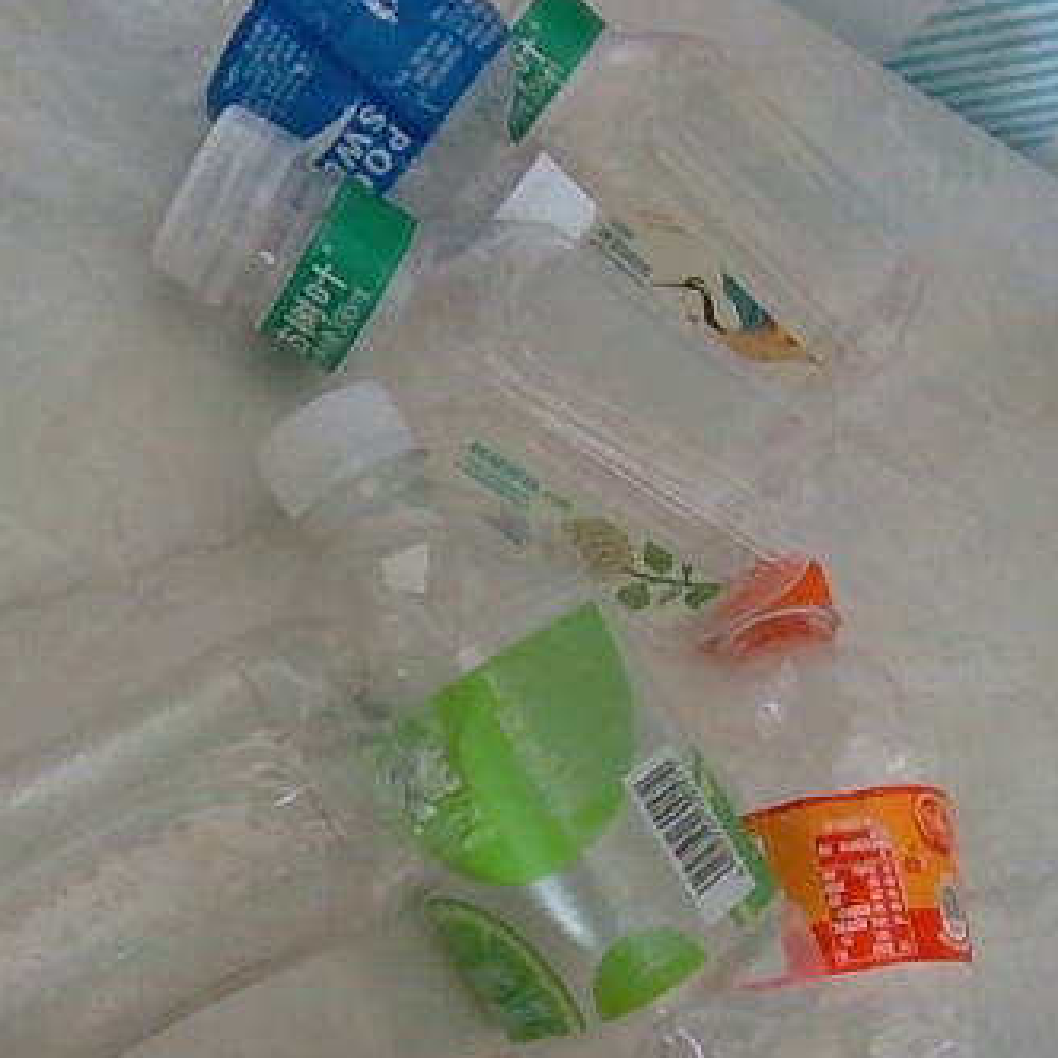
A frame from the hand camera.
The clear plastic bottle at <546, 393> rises 5.5 cm from the work surface.
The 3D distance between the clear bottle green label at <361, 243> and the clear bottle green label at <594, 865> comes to 14.0 cm.
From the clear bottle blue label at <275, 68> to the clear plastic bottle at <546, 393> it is 9.4 cm.
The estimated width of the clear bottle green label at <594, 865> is 6.4 cm.
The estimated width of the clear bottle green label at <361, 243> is 1.8 cm.
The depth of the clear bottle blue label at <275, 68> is 27.5 cm.
